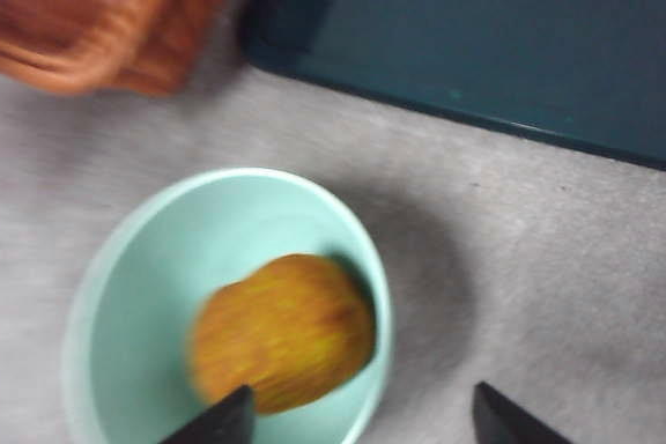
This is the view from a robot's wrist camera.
Please give distance of the bowl located at (133, 313) from the yellow-brown fruit located at (285, 333). I need it in centimetres. Answer in a sentence.

My estimate is 6.8 centimeters.

How wide should I open the fingers to get around the yellow-brown fruit located at (285, 333), in centimetres? Tell me briefly.

Around 7.0 centimeters across.

What's the camera depth reading for the yellow-brown fruit located at (285, 333), in centimetres? Answer in a sentence.

I'd say 18.0 centimeters.

How far does the bowl located at (133, 313) lie from the point of view of this shot, in centimetres? Tell me briefly.

20.6 centimeters, roughly.

